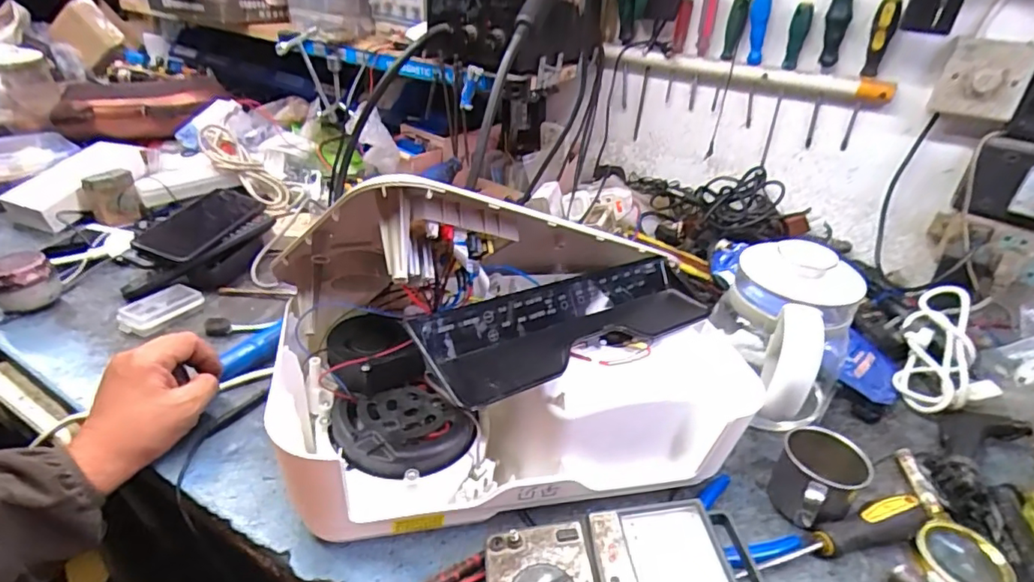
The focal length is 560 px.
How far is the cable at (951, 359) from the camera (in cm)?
68.3
